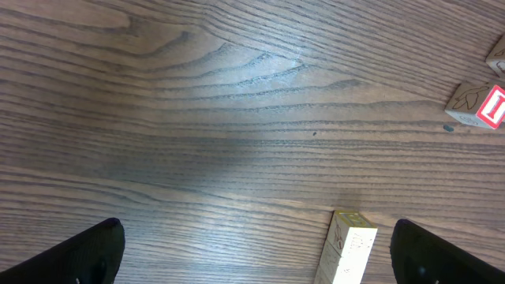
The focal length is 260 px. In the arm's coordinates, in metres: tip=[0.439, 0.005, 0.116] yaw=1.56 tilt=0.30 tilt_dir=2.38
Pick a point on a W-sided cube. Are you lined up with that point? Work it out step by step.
W-sided cube: pixel (476, 105)
Where the gripper would land: (222, 149)
Gap right in the image ≈ 0.218 m
Gap up in the image ≈ 0.036 m
Image right, in the arm's axes = (cos(yaw), sin(yaw)) = (cos(1.56), sin(1.56)) = (0.011, 1.000)
Image up, in the arm's axes = (-sin(yaw), cos(yaw)) = (-1.000, 0.011)
Move = gap right × image right + gap up × image up = 0.218 × (0.011, 1.000) + 0.036 × (-1.000, 0.011) = (-0.034, 0.218) m
Goal = tip + move = (0.439, 0.005) + (-0.034, 0.218) = (0.405, 0.223) m
Distance to move = √((-0.034)² + 0.218²) = 0.221 m
Lined up (within 0.02 m)? 0.221 ≥ 0.02, so no
